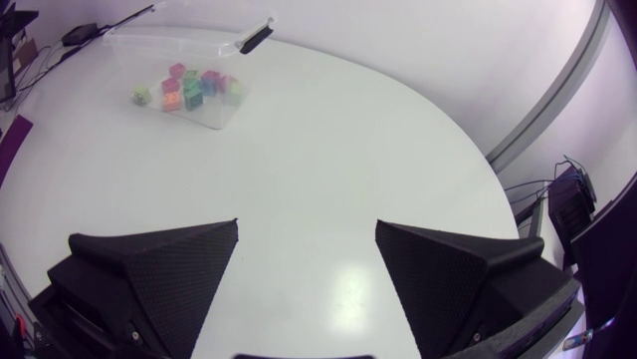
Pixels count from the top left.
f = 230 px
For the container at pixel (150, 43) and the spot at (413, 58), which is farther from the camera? Looks like the spot at (413, 58).
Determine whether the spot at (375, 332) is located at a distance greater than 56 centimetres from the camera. No
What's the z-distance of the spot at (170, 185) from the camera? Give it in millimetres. It's roughly 296 millimetres from the lens.
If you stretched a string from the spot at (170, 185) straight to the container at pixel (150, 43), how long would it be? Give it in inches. My estimate is 8.4 inches.
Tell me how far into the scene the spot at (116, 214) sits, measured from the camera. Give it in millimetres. Somewhere near 243 millimetres.
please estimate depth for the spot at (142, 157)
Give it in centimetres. Its depth is about 30.8 centimetres.
